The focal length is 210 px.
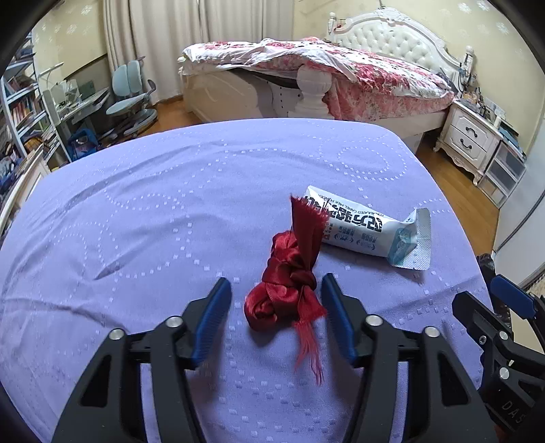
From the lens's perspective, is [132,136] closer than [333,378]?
No

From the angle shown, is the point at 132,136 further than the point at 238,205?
Yes

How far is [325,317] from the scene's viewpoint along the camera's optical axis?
0.11 m

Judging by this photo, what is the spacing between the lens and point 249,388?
0.09 meters

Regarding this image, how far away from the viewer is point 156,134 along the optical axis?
0.849 ft

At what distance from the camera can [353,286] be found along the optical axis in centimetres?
11.9

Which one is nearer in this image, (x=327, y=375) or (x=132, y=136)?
(x=327, y=375)

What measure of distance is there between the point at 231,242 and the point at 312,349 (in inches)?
3.40

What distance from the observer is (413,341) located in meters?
0.06

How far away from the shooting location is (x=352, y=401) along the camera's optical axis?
0.08m

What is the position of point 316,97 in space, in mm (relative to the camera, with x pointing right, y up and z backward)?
(112, 345, -464)

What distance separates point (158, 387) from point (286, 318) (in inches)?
3.16

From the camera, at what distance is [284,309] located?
0.332 ft

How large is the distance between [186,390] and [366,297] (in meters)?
0.11

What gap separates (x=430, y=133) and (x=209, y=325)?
2.22 metres

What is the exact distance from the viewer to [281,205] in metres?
0.16

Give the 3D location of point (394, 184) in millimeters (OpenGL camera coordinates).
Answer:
(117, 43, -175)

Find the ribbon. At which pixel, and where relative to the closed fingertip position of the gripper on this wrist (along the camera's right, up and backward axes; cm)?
(290, 283), offset (0.9, 0.6, 2.2)
